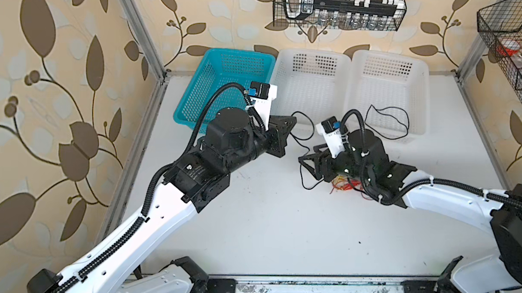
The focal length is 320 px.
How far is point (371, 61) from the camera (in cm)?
115.9
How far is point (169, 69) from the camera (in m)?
1.26
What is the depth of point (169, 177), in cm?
49.5
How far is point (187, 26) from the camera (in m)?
1.10
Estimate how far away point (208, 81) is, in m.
1.16
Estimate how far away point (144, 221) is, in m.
0.45
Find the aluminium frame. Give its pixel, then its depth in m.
(134, 8), 1.028 m
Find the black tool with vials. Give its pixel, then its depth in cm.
(350, 7), 83.8 cm
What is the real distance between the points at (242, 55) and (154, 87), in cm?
38.3
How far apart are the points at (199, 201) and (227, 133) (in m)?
0.11
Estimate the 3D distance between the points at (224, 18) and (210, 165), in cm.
67.3
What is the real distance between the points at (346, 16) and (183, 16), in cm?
55.6
